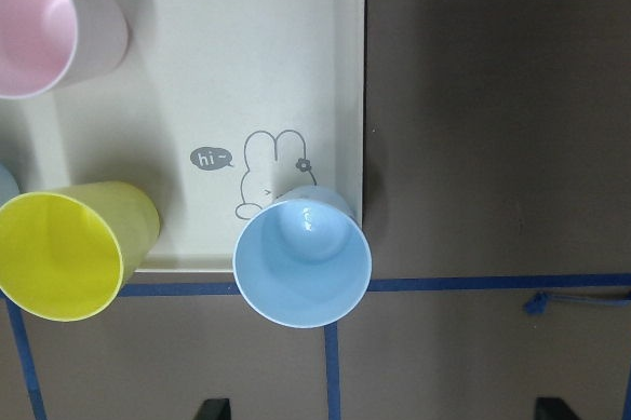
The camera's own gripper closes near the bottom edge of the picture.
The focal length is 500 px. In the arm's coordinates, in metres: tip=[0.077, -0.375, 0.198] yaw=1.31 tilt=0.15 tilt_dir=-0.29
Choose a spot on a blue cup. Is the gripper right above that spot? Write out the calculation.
Blue cup: pixel (8, 184)
Where the gripper would land: (372, 274)
Error right in the picture ≈ -0.241 m
Error up in the picture ≈ 0.045 m
Picture right, in the arm's axes = (cos(yaw), sin(yaw)) = (cos(1.31), sin(1.31)) = (0.258, 0.966)
Picture up, in the arm's axes = (-sin(yaw), cos(yaw)) = (-0.966, 0.258)
Move = error right × picture right + error up × picture up = -0.241 × (0.258, 0.966) + 0.045 × (-0.966, 0.258) = (-0.106, -0.221) m
New position = tip + move = (0.077, -0.375) + (-0.106, -0.221) = (-0.029, -0.596) m
Distance to move = √((-0.106)² + (-0.221)²) = 0.245 m
Lined up (within 0.02 m)? 0.245 ≥ 0.02, so no
